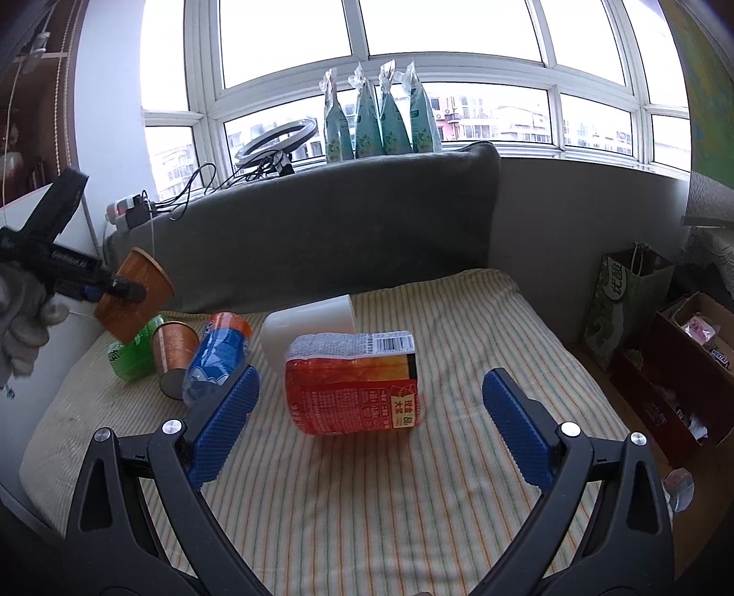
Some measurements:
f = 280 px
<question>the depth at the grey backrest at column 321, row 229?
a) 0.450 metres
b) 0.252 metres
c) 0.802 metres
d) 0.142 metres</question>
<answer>a</answer>
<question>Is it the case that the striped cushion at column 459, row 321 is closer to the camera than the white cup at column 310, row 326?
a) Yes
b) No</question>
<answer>b</answer>
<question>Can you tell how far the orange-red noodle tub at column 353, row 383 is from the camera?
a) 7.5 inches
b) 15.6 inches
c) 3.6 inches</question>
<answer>a</answer>
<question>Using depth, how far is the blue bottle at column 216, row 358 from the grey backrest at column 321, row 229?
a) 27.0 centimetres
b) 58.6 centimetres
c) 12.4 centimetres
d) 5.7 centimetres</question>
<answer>a</answer>
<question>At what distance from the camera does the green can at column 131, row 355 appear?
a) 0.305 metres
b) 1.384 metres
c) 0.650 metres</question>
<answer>a</answer>
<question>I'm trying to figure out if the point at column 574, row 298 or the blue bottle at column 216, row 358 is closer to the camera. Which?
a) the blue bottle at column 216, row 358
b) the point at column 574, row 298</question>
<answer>a</answer>
